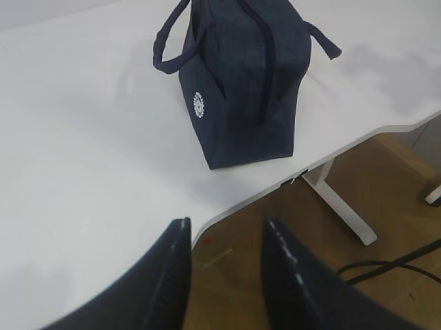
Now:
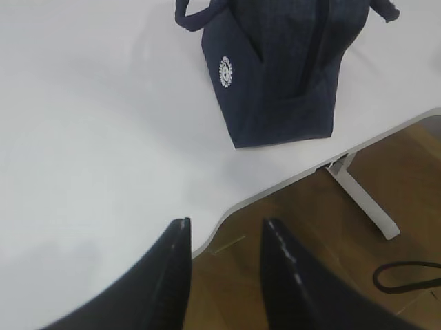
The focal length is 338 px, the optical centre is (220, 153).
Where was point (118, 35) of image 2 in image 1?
[104, 72]
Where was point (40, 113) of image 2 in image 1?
[36, 147]
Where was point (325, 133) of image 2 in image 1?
[287, 153]
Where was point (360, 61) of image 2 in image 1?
[317, 87]
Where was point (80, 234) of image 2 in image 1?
[78, 252]
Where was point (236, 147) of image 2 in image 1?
[211, 168]
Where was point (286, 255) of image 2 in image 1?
on the gripper
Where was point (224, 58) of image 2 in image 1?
[197, 93]
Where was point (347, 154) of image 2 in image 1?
[308, 169]
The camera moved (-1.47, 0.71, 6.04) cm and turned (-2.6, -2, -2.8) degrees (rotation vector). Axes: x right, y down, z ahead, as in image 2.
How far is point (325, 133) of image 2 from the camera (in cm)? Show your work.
Same point in image 1: (287, 153)
Lens distortion: small
With the camera's turn undone = (287, 153) rotated by (2.6, 2, 2.8) degrees = (300, 141)
Shift in x = 300 - 325 = -25 px
Pixels from centre = 300 - 220 = 80 px
Depth = (focal length · move right - pixels from centre · move ahead) / shift = (338 · (-1.47) - 80 · 6.04) / (-25) = (-496.86 - 483.2) / (-25) = -980.06 / (-25) = 39.2 cm
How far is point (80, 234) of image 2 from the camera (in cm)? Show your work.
Same point in image 1: (78, 252)
Lens distortion: small
With the camera's turn undone = (78, 252) rotated by (2.6, 2, 2.8) degrees = (89, 228)
Shift in x = 89 - 80 = 9 px, too small to triangulate
Depth ≈ 32.8 cm
